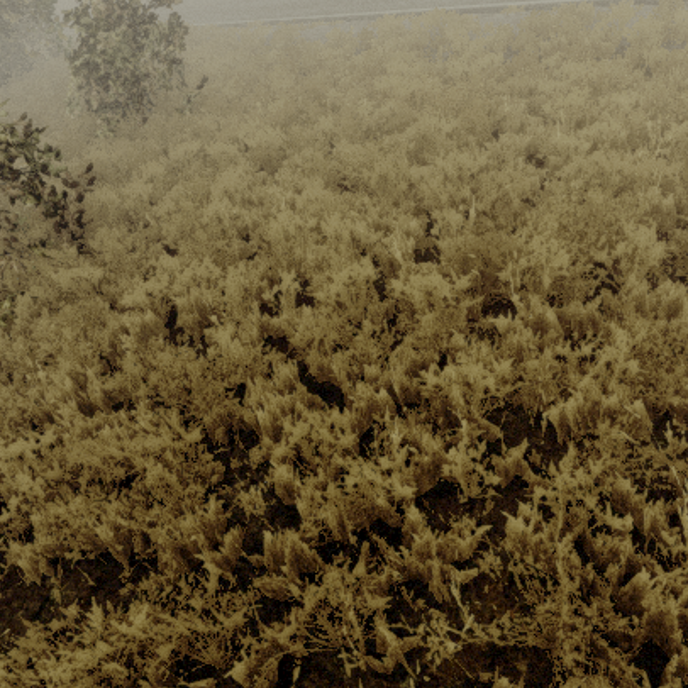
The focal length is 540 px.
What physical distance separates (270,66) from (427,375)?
12588 millimetres

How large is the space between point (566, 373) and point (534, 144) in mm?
4337

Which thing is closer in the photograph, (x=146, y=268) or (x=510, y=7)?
(x=146, y=268)

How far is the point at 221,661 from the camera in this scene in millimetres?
3224

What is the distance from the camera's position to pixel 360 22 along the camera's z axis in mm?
15721

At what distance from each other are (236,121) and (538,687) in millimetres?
9323

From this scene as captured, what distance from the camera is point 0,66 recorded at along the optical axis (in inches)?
827

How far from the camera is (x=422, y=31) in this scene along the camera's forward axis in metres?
12.8

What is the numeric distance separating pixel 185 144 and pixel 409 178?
13.7 ft

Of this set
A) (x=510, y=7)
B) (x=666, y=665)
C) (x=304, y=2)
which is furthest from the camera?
(x=304, y=2)

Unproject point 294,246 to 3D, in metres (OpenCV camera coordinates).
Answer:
(-0.57, -1.10, 5.90)

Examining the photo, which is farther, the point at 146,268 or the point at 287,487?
the point at 146,268

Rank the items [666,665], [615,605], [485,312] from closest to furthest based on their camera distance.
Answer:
1. [666,665]
2. [615,605]
3. [485,312]

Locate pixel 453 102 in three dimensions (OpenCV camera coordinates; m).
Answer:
(1.64, -3.70, 8.02)

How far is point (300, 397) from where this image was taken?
4.35 metres

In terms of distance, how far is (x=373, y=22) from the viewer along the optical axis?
48.9 ft

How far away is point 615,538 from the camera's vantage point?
10.4 feet

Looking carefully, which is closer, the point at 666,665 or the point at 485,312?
the point at 666,665

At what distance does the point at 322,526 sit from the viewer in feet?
12.6

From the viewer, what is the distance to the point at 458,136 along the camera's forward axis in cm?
759

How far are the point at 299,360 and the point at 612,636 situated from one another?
9.85 ft

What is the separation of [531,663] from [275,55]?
45.8ft

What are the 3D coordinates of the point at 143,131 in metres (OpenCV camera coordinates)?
(-4.28, -4.53, 10.75)
